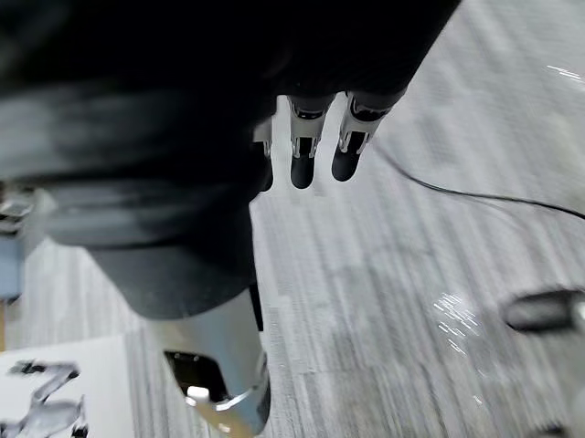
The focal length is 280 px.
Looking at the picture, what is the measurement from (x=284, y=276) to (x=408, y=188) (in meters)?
0.357

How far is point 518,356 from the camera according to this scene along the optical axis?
45.0 centimetres

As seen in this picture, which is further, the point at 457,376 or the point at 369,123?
the point at 457,376

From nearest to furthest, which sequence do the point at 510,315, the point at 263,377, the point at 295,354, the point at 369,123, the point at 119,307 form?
the point at 263,377, the point at 369,123, the point at 510,315, the point at 295,354, the point at 119,307

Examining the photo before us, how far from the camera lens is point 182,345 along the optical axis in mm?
71

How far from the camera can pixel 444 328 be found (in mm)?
508

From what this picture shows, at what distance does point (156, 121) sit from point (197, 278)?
0.113 ft

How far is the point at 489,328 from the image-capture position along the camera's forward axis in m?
0.475

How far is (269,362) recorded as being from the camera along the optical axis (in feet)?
2.332

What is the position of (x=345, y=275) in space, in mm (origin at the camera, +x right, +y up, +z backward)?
(140, -105, -613)

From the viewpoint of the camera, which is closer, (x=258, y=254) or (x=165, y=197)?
(x=165, y=197)

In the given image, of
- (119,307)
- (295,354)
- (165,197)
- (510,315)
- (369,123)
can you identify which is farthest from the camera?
(119,307)

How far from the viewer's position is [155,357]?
3.437ft

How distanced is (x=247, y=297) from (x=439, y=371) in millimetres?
578

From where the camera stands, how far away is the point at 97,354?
3.298 ft

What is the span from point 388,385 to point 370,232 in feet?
1.016

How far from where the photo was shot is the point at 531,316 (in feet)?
1.442

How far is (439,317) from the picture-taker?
513mm

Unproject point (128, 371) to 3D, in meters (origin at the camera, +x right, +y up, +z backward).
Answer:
(-0.600, -0.558, -1.062)

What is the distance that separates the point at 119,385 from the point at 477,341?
116.4 centimetres

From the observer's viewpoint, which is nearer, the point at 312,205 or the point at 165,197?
the point at 165,197

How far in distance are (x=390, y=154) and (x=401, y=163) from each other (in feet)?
0.105

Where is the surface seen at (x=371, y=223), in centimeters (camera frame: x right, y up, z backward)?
(19.1, 1.1, -59.5)
